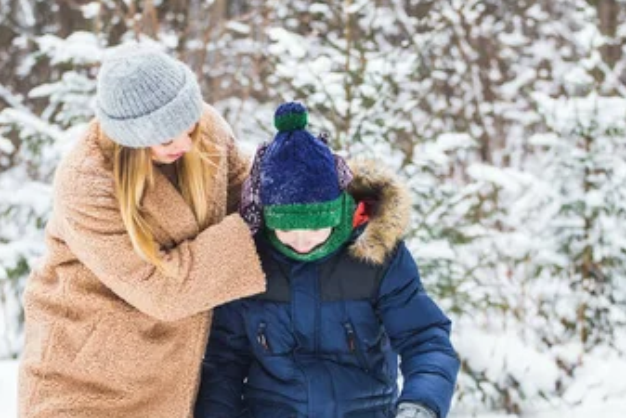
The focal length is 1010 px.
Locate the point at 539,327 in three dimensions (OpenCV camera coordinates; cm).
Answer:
(135, 71, 606)

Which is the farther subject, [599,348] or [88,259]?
[599,348]

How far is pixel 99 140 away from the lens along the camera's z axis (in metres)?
2.39

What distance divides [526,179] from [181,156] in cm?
347

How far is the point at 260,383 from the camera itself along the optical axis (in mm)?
2484

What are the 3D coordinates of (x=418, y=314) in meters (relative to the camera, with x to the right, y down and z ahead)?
(0.25, 0.25, 2.38)

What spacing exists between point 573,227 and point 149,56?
3.72 meters

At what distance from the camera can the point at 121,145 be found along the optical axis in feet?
7.63

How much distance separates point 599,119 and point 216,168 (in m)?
3.47

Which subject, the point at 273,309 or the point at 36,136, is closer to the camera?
the point at 273,309

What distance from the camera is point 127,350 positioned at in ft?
7.82

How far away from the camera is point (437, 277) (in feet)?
16.8

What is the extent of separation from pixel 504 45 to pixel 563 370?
25.4ft

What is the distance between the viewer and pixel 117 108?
2232mm

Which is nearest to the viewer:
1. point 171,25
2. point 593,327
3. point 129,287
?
point 129,287

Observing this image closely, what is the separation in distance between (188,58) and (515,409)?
181 inches

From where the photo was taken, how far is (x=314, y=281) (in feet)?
7.81

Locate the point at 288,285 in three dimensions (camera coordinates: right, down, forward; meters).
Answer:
(-0.06, 0.18, 2.39)

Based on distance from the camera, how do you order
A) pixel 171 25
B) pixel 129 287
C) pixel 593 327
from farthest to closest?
pixel 171 25
pixel 593 327
pixel 129 287

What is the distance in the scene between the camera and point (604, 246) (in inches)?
215

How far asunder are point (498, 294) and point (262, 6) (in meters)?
3.58

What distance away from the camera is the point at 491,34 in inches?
460

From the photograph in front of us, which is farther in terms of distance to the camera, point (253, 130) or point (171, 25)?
point (171, 25)
